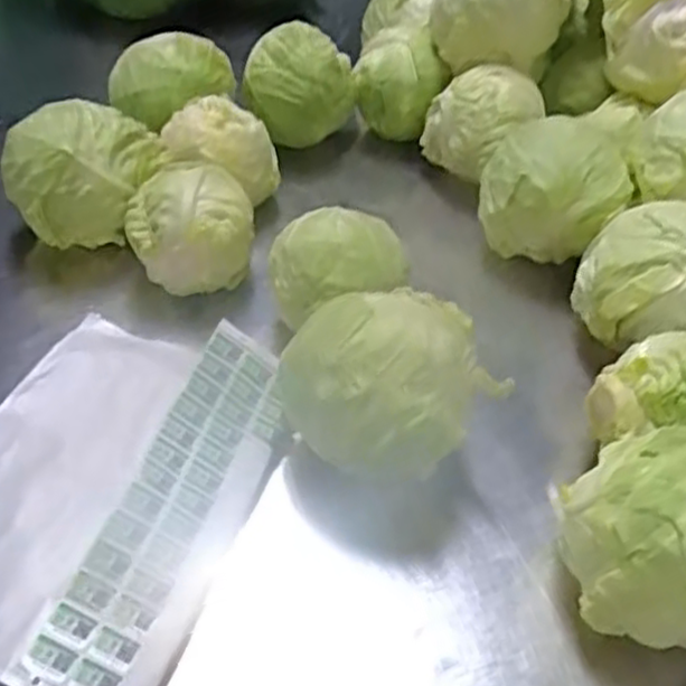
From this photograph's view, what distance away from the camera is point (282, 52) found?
785mm

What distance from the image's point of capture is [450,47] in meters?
0.80

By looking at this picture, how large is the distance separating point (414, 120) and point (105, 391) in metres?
0.43

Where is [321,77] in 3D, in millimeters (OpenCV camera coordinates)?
(-21, -253, 793)

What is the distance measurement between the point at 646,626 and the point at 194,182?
17.23 inches

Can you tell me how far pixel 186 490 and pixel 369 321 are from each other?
0.16 metres

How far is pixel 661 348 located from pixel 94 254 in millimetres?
458

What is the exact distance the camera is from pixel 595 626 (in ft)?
1.62

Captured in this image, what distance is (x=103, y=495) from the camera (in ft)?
1.82

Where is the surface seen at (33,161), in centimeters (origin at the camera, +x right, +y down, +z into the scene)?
(-23.8, -13.9, 63.0)

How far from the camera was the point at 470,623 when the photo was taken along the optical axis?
1.689 feet

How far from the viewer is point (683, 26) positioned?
72.0cm

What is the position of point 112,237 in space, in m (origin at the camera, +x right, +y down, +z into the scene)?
(-0.196, -0.089, 0.699)

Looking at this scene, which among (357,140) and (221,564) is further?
(357,140)

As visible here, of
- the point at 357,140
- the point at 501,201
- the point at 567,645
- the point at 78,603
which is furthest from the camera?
the point at 357,140

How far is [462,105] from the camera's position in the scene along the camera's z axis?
2.535ft

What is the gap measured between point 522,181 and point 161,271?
30.6cm

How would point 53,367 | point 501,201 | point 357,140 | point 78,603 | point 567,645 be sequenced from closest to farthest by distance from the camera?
1. point 78,603
2. point 567,645
3. point 53,367
4. point 501,201
5. point 357,140

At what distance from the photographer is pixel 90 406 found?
1.926 ft

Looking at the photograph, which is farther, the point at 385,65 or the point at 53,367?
the point at 385,65

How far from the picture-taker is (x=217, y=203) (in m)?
0.64

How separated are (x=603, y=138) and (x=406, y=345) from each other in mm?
327

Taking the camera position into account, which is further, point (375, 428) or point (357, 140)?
point (357, 140)
